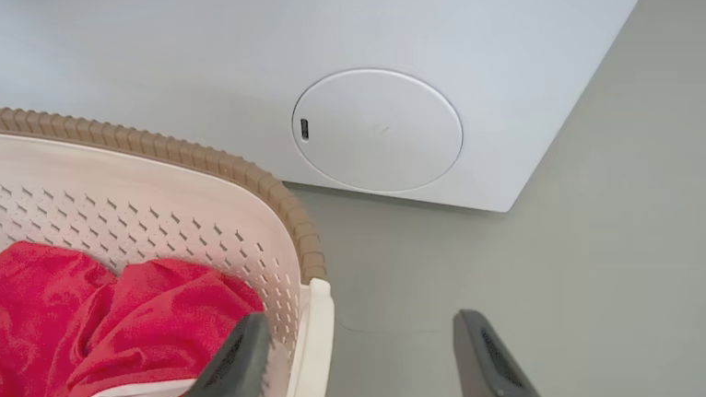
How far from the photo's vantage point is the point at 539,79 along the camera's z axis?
21.8cm

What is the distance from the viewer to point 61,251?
0.872 feet

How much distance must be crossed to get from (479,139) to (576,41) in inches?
2.86

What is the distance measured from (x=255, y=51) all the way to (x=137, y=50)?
0.202ft

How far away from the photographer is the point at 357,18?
0.203 m

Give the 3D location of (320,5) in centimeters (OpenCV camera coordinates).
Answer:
(-1.4, -8.1, 20.0)

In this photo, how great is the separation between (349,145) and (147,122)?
4.90 inches

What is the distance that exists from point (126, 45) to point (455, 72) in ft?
0.533

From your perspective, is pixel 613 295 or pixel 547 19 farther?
pixel 613 295

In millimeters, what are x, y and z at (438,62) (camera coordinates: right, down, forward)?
(39, -63, 217)

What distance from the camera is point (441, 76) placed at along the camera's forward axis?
0.737 feet

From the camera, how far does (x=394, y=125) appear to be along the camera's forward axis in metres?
0.258

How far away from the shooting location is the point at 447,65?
0.219 meters

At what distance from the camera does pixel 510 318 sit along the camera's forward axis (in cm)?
34.8

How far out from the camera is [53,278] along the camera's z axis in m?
0.260

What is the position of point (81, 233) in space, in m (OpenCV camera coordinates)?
(-0.156, 0.020, 0.257)

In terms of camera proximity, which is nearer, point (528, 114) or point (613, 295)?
point (528, 114)

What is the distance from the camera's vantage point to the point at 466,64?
21.7cm

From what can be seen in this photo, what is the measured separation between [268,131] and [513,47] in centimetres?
14.2

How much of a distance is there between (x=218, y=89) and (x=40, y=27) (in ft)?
0.290
